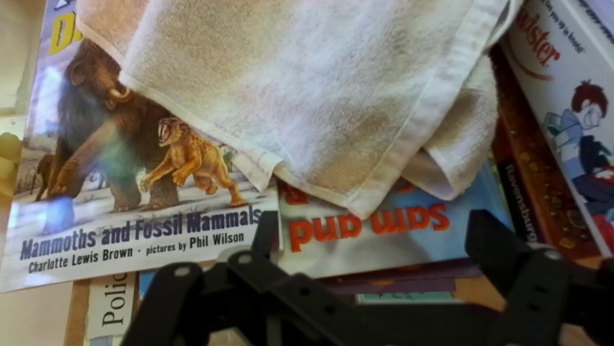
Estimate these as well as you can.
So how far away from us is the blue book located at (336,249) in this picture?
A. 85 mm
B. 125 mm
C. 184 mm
C. 184 mm
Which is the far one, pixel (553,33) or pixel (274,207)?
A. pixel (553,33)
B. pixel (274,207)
A. pixel (553,33)
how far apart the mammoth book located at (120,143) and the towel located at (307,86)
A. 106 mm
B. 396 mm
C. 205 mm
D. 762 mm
A. 106 mm
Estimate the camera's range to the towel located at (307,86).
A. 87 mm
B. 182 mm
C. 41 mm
B. 182 mm
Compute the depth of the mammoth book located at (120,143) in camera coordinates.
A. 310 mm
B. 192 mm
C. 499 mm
B. 192 mm
